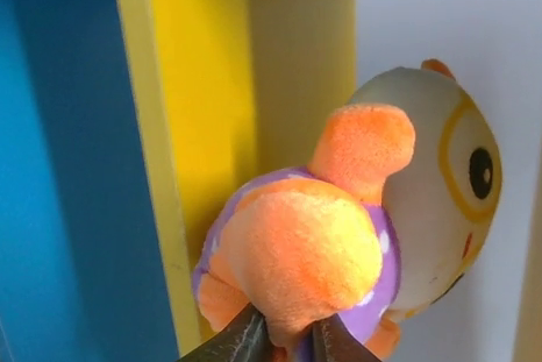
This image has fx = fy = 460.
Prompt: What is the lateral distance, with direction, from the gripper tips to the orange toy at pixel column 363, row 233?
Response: Right 0.020 metres

